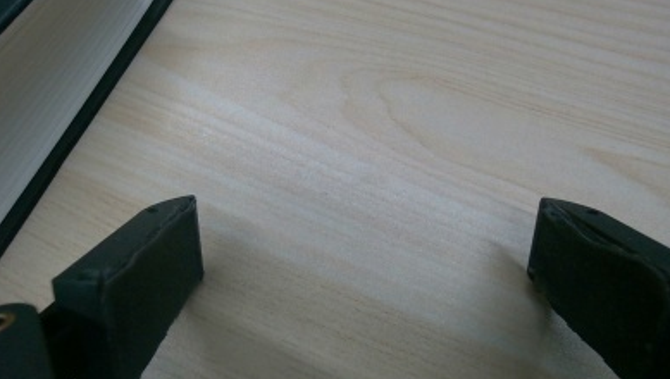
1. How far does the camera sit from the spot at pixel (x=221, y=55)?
13.8 cm
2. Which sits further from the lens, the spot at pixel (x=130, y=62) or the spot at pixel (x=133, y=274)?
the spot at pixel (x=130, y=62)
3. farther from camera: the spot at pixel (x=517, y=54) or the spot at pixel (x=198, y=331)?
the spot at pixel (x=517, y=54)
